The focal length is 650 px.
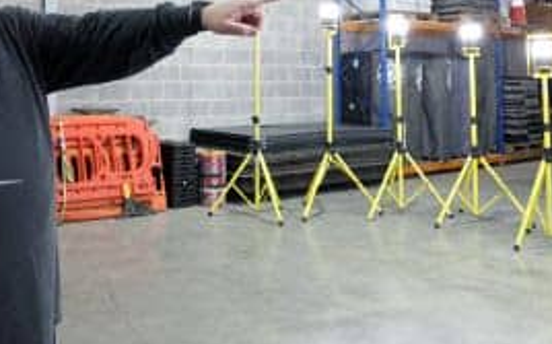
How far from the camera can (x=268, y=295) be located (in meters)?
3.70

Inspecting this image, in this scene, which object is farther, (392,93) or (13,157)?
(392,93)

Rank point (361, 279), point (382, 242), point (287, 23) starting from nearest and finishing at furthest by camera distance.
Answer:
point (361, 279), point (382, 242), point (287, 23)

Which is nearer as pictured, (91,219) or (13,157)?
(13,157)

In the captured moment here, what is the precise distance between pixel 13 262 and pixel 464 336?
2.42 m

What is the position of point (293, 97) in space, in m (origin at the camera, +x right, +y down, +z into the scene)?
(0.19, -0.90, 7.84)

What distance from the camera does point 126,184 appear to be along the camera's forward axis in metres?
5.68

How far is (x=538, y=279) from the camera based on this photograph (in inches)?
165

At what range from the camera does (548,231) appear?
531 centimetres

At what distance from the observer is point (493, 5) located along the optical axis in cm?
891

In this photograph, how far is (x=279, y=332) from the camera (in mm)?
3178

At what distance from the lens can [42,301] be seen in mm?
1372

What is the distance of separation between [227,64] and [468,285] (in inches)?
153

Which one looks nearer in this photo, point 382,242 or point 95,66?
point 95,66

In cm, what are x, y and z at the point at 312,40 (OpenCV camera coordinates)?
(42, -161, 794)

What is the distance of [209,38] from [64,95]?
1.82m

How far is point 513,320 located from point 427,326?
45 centimetres

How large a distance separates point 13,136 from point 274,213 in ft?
15.4

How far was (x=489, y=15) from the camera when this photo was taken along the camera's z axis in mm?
8790

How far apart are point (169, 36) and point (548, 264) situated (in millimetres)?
3675

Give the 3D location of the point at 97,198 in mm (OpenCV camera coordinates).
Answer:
(-1547, 231, 5562)

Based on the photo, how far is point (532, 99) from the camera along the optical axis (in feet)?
33.1

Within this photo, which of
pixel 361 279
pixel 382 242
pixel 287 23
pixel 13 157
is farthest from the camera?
pixel 287 23
